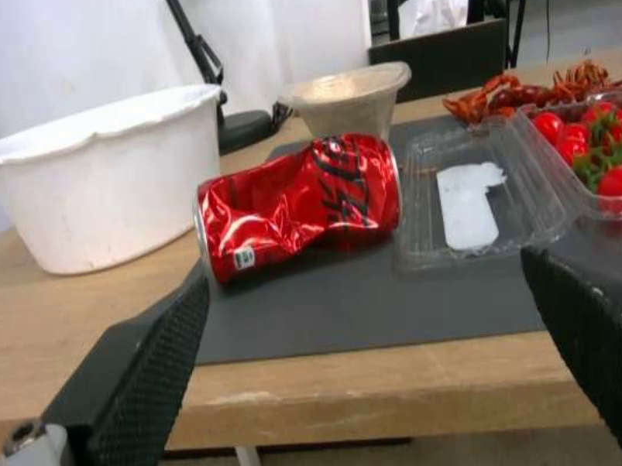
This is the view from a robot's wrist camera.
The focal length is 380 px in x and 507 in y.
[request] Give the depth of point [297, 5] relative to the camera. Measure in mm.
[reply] roughly 700 mm
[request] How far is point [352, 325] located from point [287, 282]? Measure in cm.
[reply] roughly 6.4 cm
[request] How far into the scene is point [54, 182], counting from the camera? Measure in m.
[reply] roughly 0.306 m
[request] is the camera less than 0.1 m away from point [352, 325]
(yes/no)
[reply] no
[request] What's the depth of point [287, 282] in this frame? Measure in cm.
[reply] roughly 26.0 cm
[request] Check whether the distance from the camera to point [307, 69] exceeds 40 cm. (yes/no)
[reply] yes
